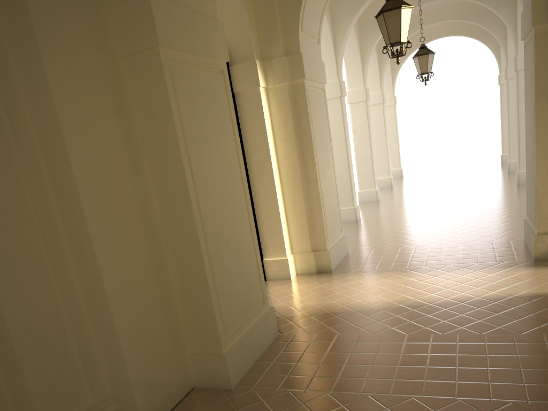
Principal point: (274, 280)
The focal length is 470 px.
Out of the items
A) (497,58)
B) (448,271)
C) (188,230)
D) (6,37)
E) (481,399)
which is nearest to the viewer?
(6,37)

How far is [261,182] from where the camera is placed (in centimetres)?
880

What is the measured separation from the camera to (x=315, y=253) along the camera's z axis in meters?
9.23

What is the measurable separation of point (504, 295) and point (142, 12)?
5.69m

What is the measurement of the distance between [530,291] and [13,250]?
637 cm

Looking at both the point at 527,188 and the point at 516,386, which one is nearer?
the point at 516,386

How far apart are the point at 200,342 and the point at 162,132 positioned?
227 cm

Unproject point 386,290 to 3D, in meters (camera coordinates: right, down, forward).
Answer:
(1.83, 0.17, 7.61)

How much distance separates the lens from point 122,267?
4.43m

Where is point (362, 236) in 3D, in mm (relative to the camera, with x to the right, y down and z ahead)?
(2254, -1120, 11925)

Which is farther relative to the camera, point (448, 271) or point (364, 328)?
point (448, 271)

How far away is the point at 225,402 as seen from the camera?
198 inches

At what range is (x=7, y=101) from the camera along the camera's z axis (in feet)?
12.3

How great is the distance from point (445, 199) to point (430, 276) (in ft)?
26.9

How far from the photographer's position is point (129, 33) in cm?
440

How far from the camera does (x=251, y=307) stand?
233 inches

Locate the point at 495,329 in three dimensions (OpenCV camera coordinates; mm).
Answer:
(2650, 595, 5611)

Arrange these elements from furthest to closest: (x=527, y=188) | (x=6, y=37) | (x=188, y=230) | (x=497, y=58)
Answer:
(x=497, y=58)
(x=527, y=188)
(x=188, y=230)
(x=6, y=37)

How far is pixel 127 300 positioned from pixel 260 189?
4916mm

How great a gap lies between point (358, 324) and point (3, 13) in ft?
16.7

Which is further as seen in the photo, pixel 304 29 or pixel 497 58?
pixel 497 58

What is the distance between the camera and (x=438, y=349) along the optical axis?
538 centimetres

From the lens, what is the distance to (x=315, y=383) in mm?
5073
